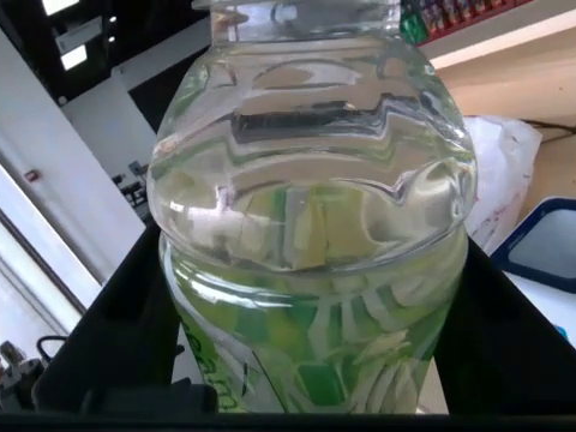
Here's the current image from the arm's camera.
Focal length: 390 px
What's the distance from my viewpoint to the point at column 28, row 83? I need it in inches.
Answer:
Roughly 103.6 inches from the viewpoint.
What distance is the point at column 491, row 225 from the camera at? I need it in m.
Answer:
It's roughly 0.436 metres from the lens.
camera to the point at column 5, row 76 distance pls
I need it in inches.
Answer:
It's about 101.6 inches away.
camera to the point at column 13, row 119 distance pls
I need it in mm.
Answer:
Roughly 2631 millimetres from the viewpoint.
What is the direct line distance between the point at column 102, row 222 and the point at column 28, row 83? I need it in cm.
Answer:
About 109.1 centimetres.
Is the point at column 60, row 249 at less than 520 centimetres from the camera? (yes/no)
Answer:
yes
